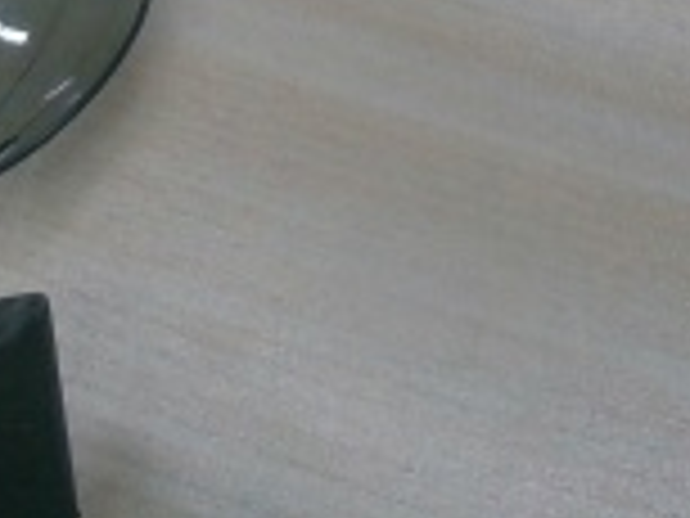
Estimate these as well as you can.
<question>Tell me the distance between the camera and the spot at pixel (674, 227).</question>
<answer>About 0.111 metres</answer>
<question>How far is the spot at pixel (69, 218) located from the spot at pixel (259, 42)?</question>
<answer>About 0.032 metres</answer>
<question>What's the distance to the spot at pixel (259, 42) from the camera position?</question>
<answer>About 0.127 metres</answer>
